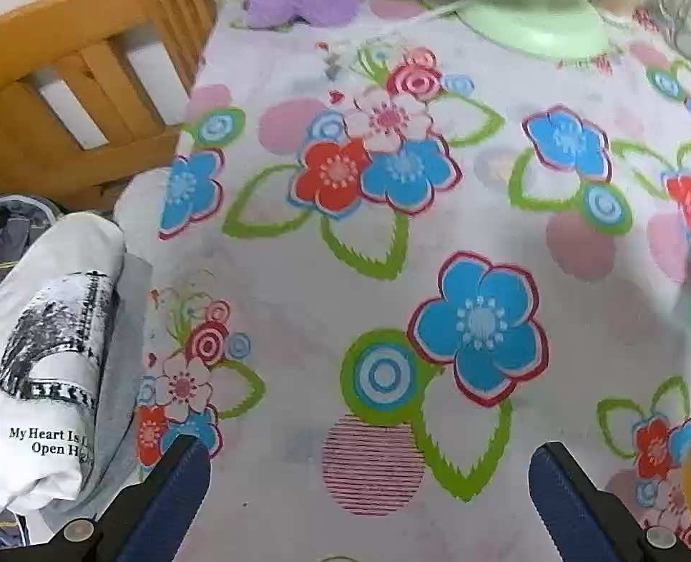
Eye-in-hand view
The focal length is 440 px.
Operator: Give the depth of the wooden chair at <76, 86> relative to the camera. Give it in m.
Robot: Around 0.497 m.
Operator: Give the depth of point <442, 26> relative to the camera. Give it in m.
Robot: Around 0.395 m.
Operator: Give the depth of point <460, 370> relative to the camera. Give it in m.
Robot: Around 0.248 m.
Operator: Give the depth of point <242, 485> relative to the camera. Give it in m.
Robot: Around 0.231 m.
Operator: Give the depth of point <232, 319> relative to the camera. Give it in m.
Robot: Around 0.276 m.
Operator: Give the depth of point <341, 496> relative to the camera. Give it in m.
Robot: Around 0.224 m.
